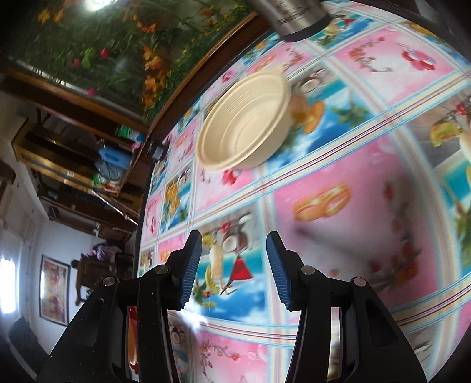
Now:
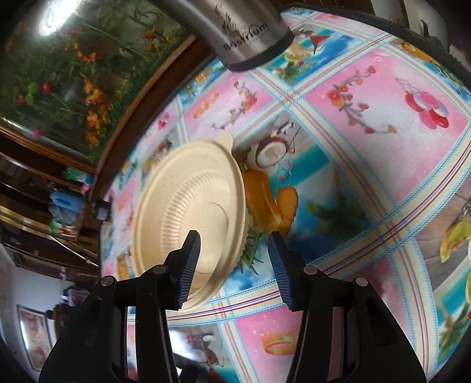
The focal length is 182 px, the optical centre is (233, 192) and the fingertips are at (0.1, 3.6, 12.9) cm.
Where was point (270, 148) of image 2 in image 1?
[309, 82]
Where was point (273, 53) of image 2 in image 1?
[315, 30]
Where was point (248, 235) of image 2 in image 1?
[290, 129]
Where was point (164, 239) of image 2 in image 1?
[223, 147]
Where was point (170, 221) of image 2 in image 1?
[229, 135]
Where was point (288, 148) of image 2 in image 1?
[321, 81]
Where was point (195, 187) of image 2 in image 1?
[254, 106]
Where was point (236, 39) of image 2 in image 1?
[287, 17]
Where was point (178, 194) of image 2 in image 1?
[238, 114]
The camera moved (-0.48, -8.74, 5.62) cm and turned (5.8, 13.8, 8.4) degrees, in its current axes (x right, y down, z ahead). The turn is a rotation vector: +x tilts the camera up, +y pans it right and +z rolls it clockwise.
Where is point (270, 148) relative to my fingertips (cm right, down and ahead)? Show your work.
Match in image 1: (309, 82)
Lens distortion: too large to triangulate
Estimated depth ≈ 15.5 cm
Right of the camera ≈ 3.3 cm
Down from the camera ≈ -3.9 cm
Offset = (right, down, depth) - fingertips = (3.3, -3.9, 15.5) - (0.1, 3.6, 12.9) = (3.2, -7.5, 2.6) cm
Between the fingers? no
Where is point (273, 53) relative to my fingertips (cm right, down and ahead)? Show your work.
Match in image 1: (315, 30)
Lens distortion: too large to triangulate
Estimated depth ≈ 18.4 cm
Right of the camera ≈ 5.3 cm
Down from the camera ≈ -18.3 cm
Offset = (right, down, depth) - fingertips = (5.3, -18.3, 18.4) - (0.1, 3.6, 12.9) = (5.2, -21.9, 5.5) cm
Between the fingers? no
